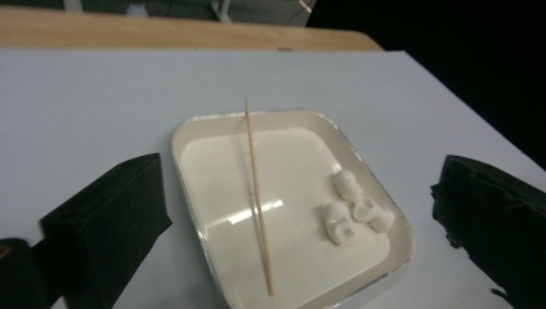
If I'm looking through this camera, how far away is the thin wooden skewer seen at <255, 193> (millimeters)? Roughly 205 mm.
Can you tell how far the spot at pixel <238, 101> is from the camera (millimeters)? Roughly 270 mm.
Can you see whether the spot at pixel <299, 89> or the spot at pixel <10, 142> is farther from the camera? The spot at pixel <299, 89>.
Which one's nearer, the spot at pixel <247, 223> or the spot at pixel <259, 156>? The spot at pixel <247, 223>.
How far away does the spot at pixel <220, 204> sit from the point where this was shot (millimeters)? Roughly 192 mm.
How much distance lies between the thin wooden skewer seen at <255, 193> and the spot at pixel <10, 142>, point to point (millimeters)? Roughly 159 mm.
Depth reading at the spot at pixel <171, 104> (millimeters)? Roughly 239 mm.
